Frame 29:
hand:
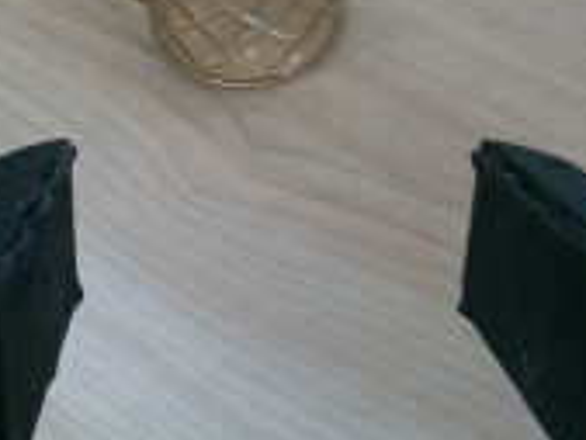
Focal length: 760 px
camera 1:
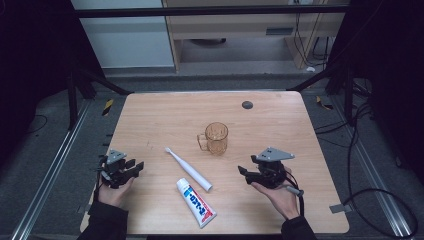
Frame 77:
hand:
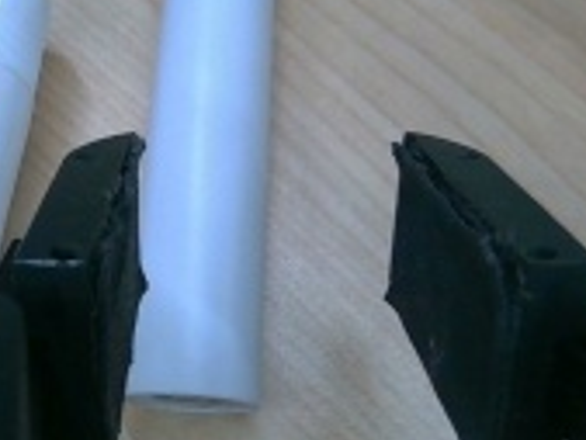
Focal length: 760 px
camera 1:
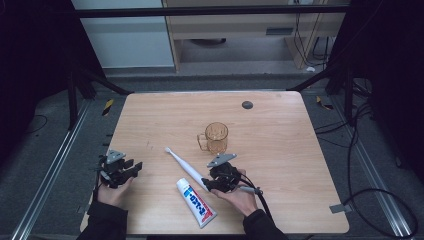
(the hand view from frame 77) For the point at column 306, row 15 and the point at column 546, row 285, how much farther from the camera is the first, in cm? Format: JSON {"value_cm": 10.6}
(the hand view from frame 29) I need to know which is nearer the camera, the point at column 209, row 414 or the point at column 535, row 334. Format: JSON {"value": "point at column 535, row 334"}
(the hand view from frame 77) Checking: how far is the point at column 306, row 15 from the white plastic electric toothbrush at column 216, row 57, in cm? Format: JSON {"value_cm": 3.8}
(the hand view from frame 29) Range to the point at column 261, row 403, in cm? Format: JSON {"value_cm": 19.6}
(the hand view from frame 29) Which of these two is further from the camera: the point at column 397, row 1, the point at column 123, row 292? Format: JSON {"value": "point at column 397, row 1"}
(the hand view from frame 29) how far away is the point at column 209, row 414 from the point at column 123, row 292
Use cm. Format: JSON {"value_cm": 4.2}
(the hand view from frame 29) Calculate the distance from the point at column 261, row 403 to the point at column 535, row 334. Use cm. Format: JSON {"value_cm": 11.5}
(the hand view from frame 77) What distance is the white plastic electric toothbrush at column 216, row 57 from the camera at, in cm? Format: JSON {"value_cm": 14.9}
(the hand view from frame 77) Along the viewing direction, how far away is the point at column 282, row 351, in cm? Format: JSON {"value_cm": 15.0}
